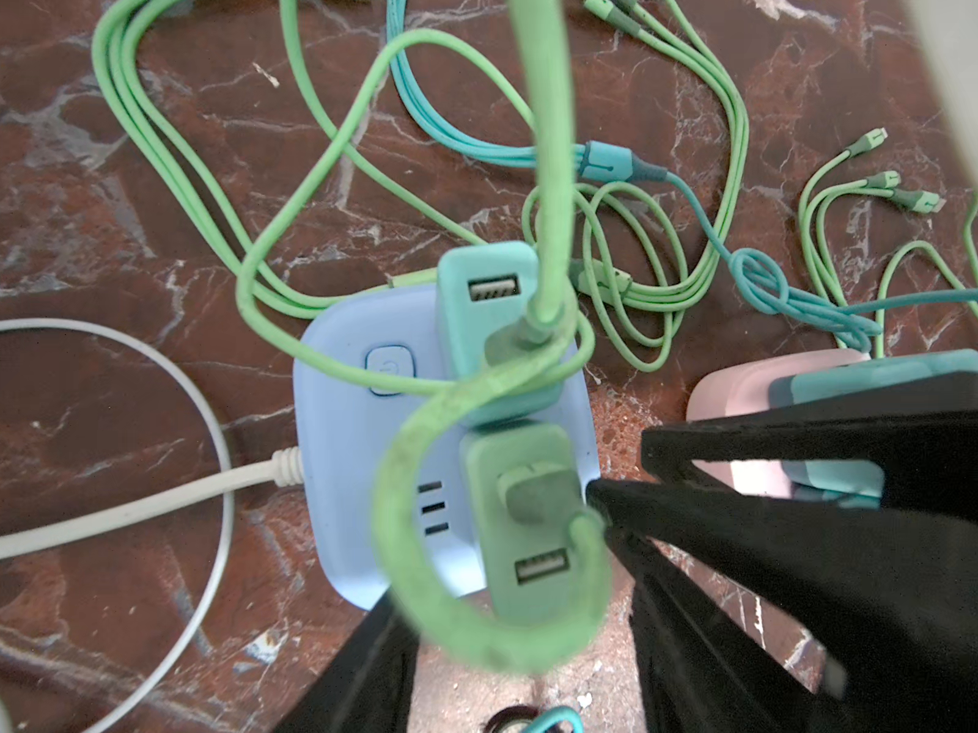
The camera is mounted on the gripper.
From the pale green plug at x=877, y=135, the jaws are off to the left as seen in the photo.
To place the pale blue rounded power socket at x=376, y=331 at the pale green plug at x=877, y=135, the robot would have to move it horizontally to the right in the image.
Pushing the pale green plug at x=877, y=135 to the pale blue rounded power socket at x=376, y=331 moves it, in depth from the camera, closer
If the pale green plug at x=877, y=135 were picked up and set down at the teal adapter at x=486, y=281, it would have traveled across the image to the left.
